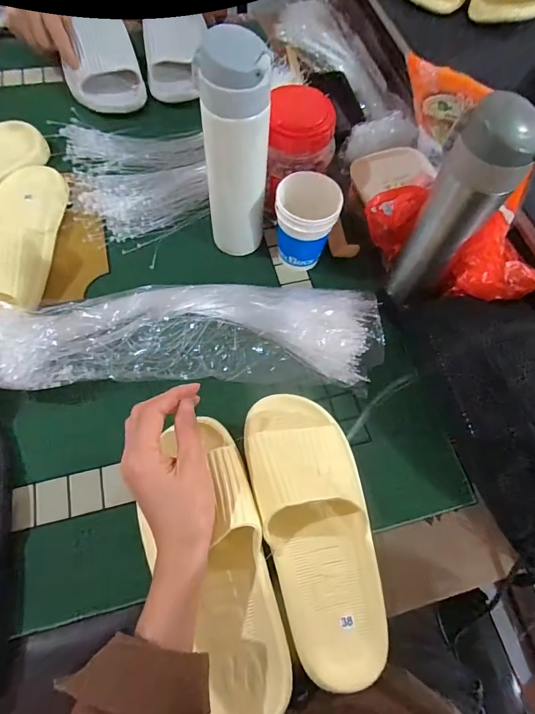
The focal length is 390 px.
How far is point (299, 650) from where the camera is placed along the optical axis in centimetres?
33.1

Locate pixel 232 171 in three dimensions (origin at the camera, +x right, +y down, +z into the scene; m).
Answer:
(-0.035, -0.188, 0.400)

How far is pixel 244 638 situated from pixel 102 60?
31.01 inches

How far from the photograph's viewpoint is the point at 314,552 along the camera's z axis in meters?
0.36

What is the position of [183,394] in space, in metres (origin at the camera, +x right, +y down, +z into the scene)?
(-0.069, 0.031, 0.325)

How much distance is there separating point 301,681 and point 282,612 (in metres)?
0.05

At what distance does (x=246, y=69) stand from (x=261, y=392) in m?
0.30

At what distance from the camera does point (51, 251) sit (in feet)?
1.62

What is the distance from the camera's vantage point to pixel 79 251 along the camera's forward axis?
1.657ft

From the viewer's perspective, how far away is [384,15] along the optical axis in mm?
607

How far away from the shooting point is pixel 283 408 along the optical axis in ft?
1.36

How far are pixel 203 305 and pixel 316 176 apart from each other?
187 mm

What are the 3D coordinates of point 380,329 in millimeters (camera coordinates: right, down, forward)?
(120, -29, 417)

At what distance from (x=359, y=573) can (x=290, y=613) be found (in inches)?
2.74

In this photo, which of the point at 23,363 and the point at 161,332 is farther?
the point at 161,332

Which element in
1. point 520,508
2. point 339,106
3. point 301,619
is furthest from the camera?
point 339,106

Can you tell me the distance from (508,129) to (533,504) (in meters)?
0.33

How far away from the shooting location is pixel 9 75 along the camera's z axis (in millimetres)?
645

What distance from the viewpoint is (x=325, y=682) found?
1.046 ft

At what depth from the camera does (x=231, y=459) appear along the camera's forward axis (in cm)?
35.7

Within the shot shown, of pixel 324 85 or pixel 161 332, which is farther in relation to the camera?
pixel 324 85

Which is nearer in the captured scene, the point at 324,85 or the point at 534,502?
the point at 534,502

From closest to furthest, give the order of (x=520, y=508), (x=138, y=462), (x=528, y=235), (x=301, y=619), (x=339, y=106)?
(x=138, y=462) < (x=301, y=619) < (x=520, y=508) < (x=528, y=235) < (x=339, y=106)
